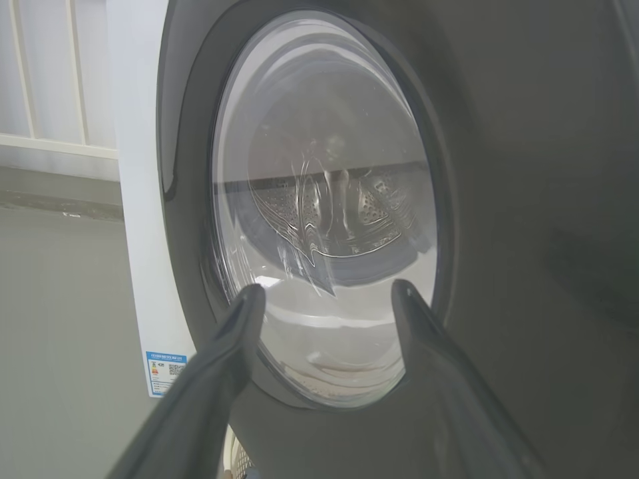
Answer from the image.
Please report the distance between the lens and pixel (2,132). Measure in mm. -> 1142
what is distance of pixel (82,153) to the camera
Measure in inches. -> 46.6
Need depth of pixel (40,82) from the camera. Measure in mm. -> 1066
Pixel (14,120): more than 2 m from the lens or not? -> no
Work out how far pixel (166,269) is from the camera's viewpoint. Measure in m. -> 0.485
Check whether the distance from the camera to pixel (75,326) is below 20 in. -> no
